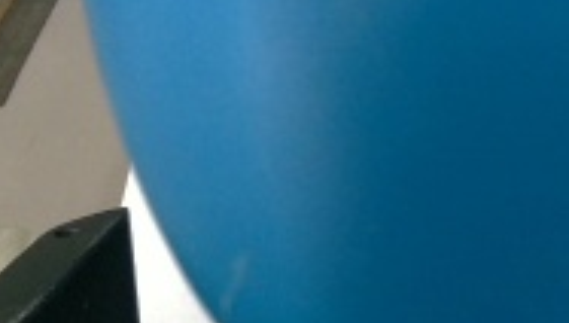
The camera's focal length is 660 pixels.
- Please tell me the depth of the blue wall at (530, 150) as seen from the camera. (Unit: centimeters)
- Roughly 4.2 cm.
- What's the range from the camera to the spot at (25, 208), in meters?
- Roughly 1.193 m.
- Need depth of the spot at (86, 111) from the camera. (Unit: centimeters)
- Roughly 134.9 cm.
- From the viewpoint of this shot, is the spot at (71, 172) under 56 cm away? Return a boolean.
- False
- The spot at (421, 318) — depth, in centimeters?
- Roughly 4.7 cm.
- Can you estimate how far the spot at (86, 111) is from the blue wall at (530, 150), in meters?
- Roughly 1.371 m.
